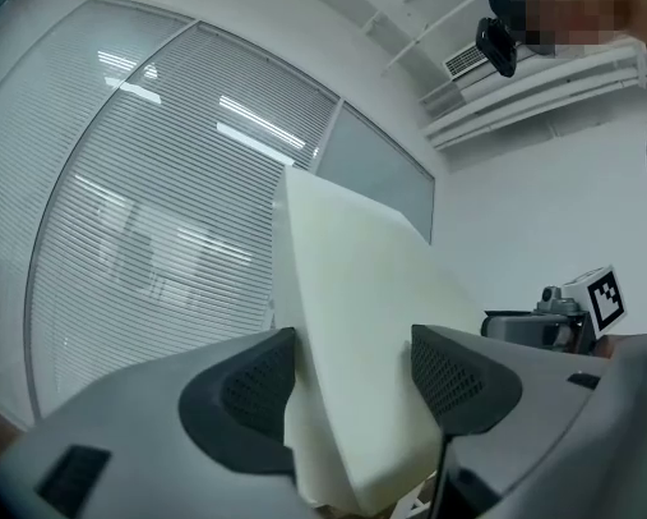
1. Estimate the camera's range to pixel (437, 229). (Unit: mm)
1531 millimetres from the camera.
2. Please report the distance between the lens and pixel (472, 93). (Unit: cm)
Its depth is about 97.4 centimetres.
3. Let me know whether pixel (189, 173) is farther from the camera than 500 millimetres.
Yes.
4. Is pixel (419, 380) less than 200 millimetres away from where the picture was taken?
Yes.
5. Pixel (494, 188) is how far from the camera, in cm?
Pixel (494, 188) sits about 116.2 centimetres away.
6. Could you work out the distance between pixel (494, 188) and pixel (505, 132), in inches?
Close to 28.2 inches.
